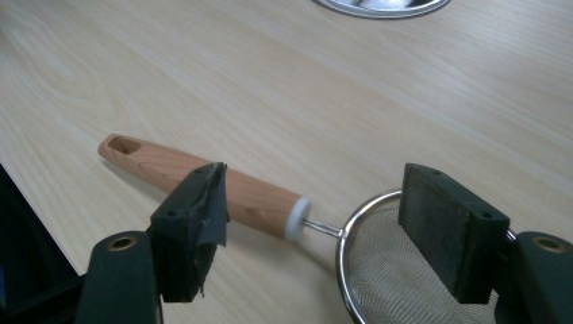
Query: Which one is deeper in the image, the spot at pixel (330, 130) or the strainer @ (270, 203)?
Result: spot at pixel (330, 130)
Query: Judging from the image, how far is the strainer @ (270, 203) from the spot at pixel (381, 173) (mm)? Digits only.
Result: 72
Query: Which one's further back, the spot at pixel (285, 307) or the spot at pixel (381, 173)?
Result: spot at pixel (381, 173)
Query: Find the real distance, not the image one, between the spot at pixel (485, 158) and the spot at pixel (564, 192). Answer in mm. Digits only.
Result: 39
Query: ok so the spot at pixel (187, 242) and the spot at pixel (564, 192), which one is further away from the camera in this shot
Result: spot at pixel (564, 192)
